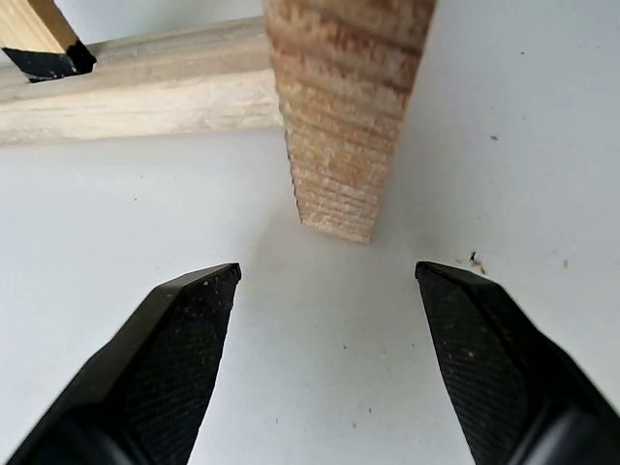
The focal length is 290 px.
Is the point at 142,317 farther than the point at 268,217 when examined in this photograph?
No

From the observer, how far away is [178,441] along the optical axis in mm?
64

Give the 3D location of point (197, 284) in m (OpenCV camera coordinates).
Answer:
(-0.030, 0.008, 0.072)

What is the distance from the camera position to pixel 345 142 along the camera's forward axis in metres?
0.065

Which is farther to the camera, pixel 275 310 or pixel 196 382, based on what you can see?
pixel 275 310

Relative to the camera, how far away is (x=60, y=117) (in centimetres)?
12.6

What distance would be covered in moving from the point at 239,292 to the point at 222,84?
0.071 m

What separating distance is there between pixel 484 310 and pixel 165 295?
0.070m

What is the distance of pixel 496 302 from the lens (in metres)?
0.064

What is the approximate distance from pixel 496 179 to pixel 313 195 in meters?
0.069

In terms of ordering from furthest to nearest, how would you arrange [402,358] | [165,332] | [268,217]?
[268,217], [402,358], [165,332]

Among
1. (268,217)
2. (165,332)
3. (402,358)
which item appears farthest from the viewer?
(268,217)

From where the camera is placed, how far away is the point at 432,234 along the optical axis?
0.347 ft

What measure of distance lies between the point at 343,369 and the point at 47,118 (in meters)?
0.162

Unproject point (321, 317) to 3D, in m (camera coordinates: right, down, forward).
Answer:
(0.000, 0.023, 0.101)

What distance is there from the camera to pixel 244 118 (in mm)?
112

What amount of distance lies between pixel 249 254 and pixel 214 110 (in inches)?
2.16

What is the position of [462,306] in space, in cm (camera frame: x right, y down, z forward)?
(3.4, 1.3, 7.0)

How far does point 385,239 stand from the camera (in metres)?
0.108

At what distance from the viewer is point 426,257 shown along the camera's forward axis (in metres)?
0.104

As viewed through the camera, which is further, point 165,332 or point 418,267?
point 418,267

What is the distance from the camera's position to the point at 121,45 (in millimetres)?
118

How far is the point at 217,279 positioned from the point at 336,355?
4.5 centimetres
